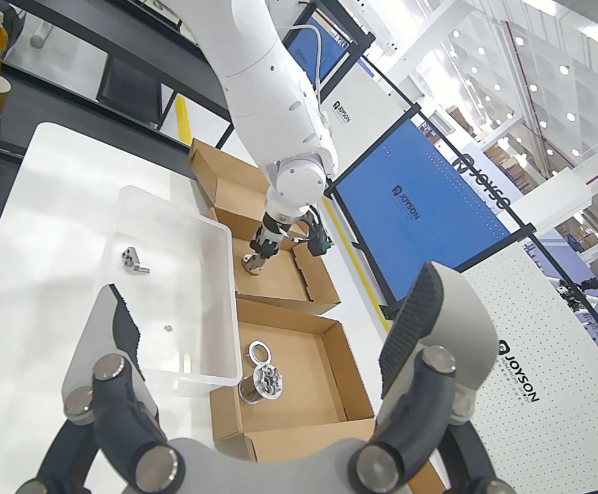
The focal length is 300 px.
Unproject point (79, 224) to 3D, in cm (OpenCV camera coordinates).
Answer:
(-35.4, -3.4, 44.6)

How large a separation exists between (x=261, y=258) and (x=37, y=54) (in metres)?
2.076

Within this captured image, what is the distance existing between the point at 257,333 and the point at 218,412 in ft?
0.610

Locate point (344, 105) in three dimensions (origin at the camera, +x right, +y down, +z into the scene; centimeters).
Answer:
(61.3, -198.0, 423.7)

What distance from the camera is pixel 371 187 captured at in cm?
349.5

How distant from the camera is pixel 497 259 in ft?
7.449

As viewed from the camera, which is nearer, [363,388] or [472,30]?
[363,388]

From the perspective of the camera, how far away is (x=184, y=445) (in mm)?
59

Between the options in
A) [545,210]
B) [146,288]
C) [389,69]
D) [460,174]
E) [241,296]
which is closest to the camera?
[146,288]

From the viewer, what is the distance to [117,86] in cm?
153.3

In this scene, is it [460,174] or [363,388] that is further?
[460,174]

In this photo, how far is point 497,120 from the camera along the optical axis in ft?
18.756

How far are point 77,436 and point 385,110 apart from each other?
4326mm

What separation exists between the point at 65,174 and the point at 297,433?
0.568 metres

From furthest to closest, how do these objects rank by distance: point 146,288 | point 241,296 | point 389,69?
point 389,69 > point 241,296 > point 146,288

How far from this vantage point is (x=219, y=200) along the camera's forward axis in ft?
2.406

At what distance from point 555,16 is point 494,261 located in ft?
11.291

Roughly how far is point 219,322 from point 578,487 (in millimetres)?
2203

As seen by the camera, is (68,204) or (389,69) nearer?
(68,204)

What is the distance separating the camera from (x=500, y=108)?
219.32 inches

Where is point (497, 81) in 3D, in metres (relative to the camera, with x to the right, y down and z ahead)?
(3.522, -2.912, 5.275)

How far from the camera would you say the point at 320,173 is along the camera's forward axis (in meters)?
0.463

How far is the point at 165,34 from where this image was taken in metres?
0.950
